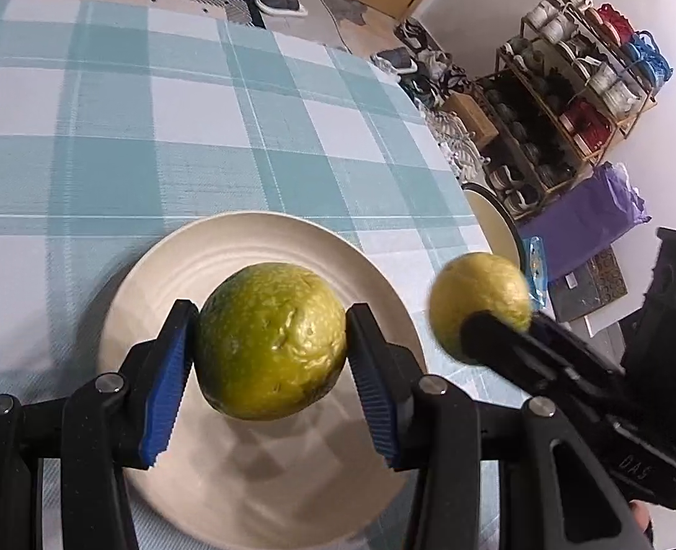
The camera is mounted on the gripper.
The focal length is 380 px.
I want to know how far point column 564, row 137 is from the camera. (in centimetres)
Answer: 151.9 centimetres, roughly.
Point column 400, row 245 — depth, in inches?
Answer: It's about 15.1 inches away.
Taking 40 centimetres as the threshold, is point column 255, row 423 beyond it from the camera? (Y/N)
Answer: N
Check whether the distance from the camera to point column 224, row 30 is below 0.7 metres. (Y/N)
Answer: Y
